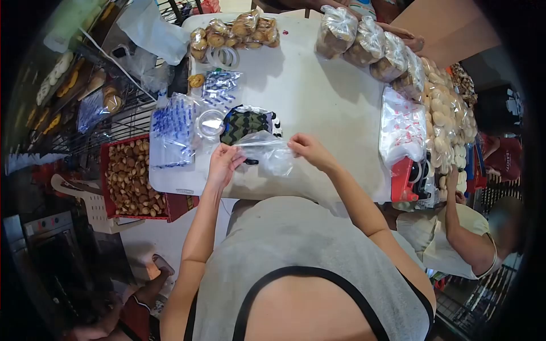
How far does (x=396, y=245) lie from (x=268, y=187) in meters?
0.379

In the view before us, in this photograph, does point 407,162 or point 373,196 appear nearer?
point 407,162

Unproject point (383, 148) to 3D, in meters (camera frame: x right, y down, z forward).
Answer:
(0.414, -0.087, 0.521)

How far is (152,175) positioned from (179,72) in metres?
0.364

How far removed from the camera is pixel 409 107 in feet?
1.650

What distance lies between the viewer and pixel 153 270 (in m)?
1.189

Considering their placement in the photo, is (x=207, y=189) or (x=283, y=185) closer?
(x=207, y=189)

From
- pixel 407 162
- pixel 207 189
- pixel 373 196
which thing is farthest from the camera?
pixel 373 196

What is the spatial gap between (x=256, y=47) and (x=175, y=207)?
2.620ft

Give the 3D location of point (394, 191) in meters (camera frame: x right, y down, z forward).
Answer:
(0.478, 0.067, 0.534)

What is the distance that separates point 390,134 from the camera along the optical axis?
1.724 ft

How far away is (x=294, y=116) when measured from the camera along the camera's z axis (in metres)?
0.535

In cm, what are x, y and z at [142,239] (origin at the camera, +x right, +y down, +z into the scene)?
(-113.4, 59.8, 119.6)

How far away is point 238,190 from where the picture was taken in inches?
20.50

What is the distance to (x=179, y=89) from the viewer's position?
478mm

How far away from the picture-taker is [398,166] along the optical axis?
49.2 cm

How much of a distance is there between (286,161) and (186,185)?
0.322 m

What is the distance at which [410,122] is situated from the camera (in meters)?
0.482

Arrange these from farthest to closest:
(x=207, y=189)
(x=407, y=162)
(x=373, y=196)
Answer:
(x=373, y=196) → (x=407, y=162) → (x=207, y=189)

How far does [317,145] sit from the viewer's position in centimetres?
37.9

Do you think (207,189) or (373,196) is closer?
(207,189)

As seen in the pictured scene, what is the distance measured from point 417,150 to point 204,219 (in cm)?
66.1

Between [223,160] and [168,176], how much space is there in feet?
0.766
